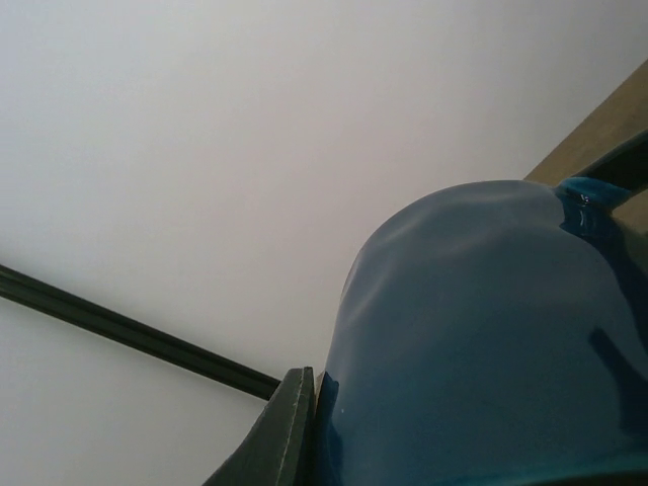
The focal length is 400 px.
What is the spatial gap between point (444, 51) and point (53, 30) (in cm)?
39.2

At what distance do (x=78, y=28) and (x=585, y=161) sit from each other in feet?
1.75

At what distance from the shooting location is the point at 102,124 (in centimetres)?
44.2

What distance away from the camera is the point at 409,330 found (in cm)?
5.9

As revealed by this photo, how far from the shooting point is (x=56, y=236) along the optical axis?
0.53 meters

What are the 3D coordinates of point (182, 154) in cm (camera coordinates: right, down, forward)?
(-17.1, -10.8, 46.5)

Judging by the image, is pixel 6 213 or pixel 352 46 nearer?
pixel 352 46

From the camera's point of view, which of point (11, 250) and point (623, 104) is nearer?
point (623, 104)

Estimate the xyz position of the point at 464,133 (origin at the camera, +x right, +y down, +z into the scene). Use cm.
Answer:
(15.6, -13.0, 45.3)

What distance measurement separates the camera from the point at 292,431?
0.206 feet

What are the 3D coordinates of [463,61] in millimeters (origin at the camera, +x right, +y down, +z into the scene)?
(141, -193, 411)

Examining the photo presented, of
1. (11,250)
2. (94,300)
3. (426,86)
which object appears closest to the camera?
(426,86)

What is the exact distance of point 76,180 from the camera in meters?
0.48

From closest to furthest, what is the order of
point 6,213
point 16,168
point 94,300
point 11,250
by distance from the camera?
point 16,168, point 6,213, point 11,250, point 94,300

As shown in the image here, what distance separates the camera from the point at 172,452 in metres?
0.54

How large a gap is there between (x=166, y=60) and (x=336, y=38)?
177 mm

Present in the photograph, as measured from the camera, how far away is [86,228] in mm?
522

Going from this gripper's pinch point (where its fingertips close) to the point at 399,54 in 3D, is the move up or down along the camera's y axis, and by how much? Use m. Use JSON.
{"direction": "up", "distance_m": 0.233}

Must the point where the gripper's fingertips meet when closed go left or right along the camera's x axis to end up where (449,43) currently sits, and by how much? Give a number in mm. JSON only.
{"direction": "right", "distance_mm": 123}

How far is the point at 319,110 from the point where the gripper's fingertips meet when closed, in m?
0.39

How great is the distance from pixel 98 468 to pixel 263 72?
50.2 cm

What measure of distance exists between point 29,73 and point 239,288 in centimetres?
34.8

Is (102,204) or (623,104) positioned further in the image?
(102,204)

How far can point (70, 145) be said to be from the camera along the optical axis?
1.493ft

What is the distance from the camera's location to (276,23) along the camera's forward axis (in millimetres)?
390

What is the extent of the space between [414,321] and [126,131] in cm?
48.0

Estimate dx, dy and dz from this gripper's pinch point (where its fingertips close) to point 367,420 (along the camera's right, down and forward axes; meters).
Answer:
(0.006, -0.005, -0.029)
